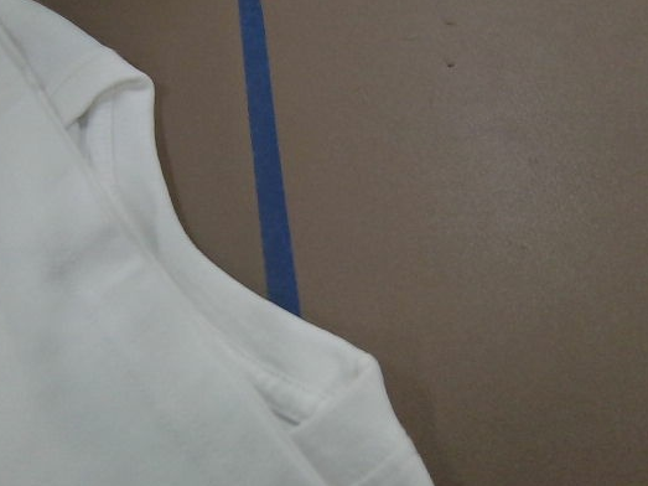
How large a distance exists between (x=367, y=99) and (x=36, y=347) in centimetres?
14.5

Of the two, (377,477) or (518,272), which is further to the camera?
(518,272)

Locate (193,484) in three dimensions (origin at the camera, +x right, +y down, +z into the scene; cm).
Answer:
(-3.6, 6.7, 16.1)

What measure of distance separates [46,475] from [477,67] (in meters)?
0.199

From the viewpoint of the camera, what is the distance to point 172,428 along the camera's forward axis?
168 mm

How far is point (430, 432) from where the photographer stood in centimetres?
16.2

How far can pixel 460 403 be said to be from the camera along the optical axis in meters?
0.164

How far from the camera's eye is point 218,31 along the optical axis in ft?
0.789

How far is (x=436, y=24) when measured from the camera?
0.226m

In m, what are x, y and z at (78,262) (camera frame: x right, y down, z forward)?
(-0.086, 0.007, 0.201)

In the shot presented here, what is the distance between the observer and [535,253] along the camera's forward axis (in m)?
0.180

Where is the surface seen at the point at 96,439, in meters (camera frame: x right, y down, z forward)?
(-0.068, 0.059, 0.173)

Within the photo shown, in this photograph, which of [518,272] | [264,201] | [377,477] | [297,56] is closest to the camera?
[377,477]

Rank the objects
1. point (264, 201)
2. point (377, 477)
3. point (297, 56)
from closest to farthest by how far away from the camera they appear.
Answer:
point (377, 477) → point (264, 201) → point (297, 56)

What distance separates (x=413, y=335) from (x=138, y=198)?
110 millimetres

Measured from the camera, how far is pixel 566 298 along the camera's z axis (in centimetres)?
17.3

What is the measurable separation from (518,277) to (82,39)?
206mm

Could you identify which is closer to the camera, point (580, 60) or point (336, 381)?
point (336, 381)

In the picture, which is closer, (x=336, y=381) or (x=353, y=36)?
(x=336, y=381)

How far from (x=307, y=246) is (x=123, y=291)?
6.4cm

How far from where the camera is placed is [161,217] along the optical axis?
0.204 metres

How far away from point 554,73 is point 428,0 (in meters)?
0.060

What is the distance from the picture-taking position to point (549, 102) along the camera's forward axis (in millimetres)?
203
